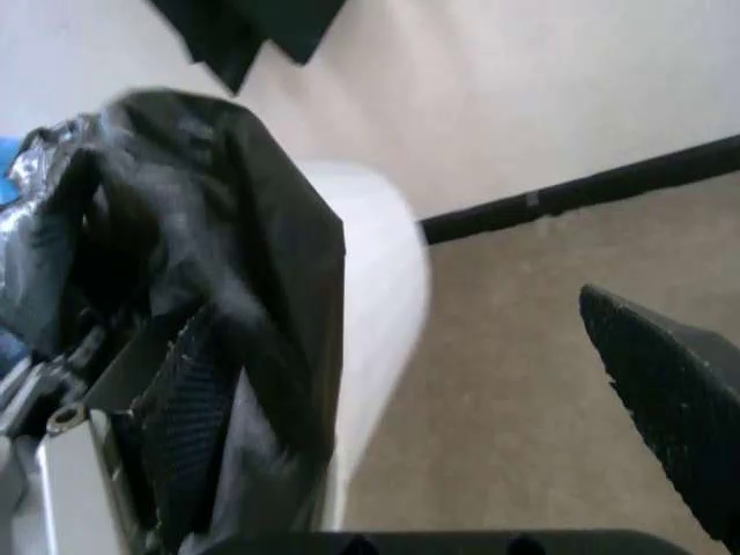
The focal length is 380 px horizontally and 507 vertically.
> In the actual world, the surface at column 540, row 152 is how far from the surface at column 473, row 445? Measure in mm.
338
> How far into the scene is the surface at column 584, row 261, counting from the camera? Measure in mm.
574
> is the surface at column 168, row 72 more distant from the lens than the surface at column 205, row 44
Yes
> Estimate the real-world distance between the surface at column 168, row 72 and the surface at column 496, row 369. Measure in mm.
564
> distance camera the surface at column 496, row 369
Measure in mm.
577
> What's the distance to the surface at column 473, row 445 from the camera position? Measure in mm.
553
